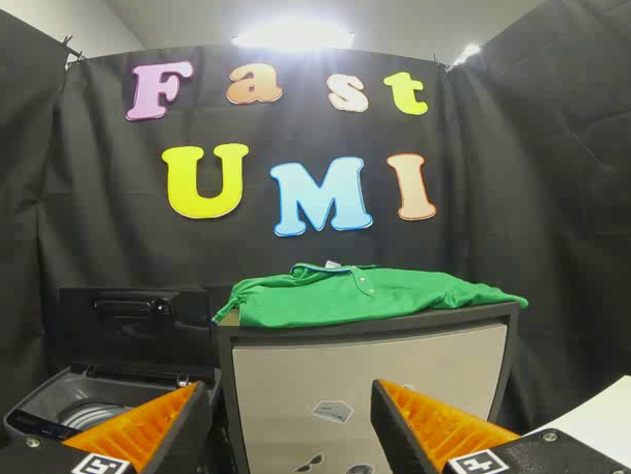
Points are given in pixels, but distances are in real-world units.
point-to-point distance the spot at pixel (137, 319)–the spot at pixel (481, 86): 145.8 cm
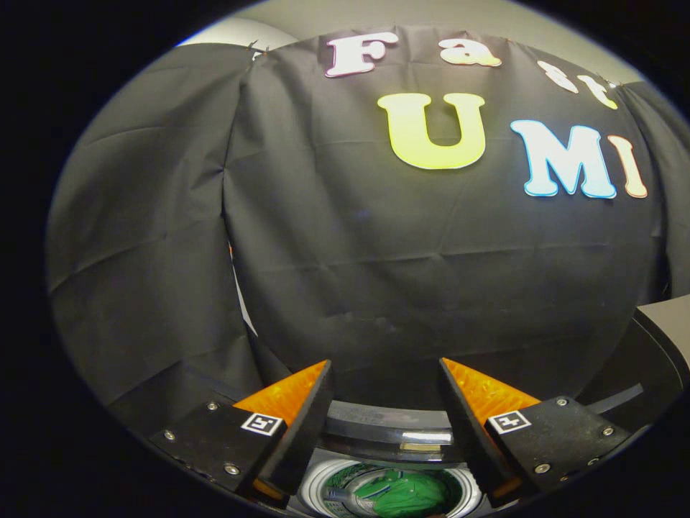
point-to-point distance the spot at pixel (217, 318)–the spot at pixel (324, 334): 31.9 cm
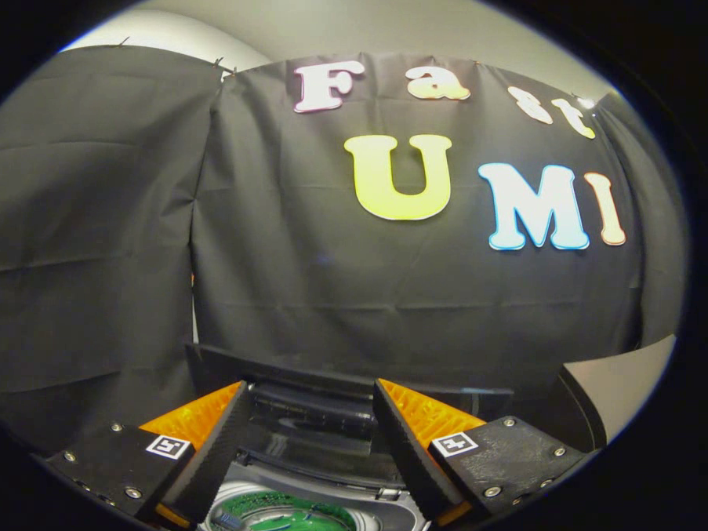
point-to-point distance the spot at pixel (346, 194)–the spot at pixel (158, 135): 65.7 cm
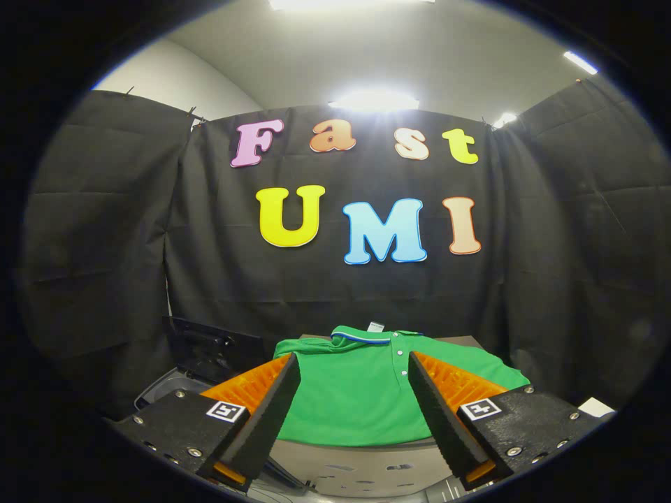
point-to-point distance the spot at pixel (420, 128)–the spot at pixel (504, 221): 67.0 cm
